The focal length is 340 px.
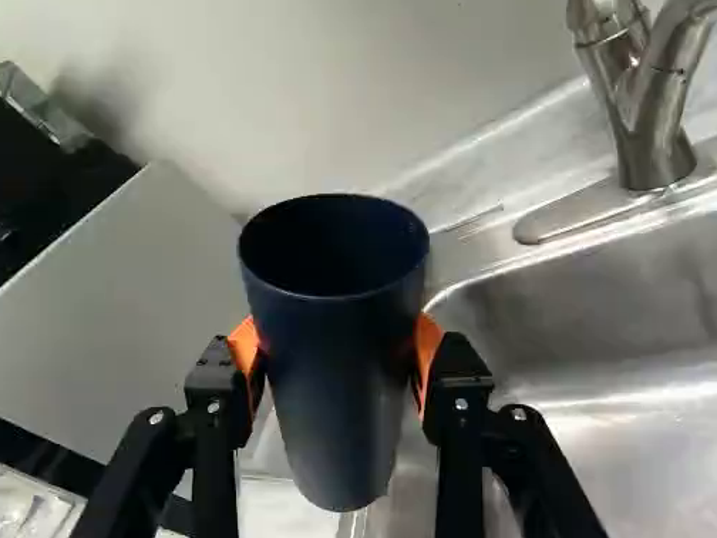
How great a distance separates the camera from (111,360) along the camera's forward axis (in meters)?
0.336

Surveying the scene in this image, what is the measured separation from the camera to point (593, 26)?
25.1 centimetres

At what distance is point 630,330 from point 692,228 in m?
0.132

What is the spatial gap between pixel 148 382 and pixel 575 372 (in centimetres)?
49.9

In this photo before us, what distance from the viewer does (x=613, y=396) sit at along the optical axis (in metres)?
0.420

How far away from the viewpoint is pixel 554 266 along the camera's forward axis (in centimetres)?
36.4

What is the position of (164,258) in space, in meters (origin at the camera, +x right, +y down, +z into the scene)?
(-0.246, -0.013, 0.413)

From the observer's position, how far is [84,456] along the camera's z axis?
29.7 centimetres

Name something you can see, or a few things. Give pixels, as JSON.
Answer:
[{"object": "dark blue cup", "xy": [336, 402]}]

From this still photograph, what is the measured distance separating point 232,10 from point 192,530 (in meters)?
0.487

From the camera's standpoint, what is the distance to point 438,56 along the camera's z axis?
382mm

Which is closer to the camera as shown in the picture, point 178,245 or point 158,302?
point 158,302

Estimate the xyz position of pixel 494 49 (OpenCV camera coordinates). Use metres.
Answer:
(0.146, -0.238, 0.369)

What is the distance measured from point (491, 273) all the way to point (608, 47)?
0.724 feet

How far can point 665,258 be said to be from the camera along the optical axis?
0.327 meters

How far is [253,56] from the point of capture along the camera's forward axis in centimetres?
41.3

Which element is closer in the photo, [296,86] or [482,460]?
[482,460]

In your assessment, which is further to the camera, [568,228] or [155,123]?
[155,123]
